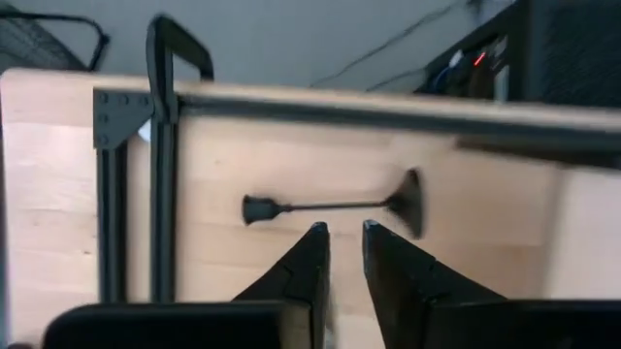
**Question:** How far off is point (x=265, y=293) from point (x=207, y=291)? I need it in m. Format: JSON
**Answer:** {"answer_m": 0.325}

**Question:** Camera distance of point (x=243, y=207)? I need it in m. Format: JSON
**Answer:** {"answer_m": 0.330}

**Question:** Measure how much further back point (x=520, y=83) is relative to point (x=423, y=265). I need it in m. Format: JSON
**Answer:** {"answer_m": 0.519}

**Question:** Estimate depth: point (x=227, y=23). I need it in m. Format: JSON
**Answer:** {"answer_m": 1.159}

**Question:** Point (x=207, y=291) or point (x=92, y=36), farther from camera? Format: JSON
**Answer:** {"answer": "point (x=92, y=36)"}

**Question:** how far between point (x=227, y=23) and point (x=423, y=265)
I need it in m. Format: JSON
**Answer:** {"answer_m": 1.284}

